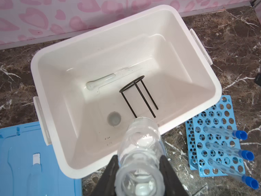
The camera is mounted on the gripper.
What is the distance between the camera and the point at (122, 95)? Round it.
39 centimetres.
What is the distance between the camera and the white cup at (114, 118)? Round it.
34 centimetres.
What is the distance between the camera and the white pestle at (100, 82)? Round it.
40 centimetres.
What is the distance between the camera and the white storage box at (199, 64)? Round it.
24 centimetres.
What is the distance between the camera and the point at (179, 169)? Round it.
35 centimetres.
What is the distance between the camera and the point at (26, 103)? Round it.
40 centimetres.
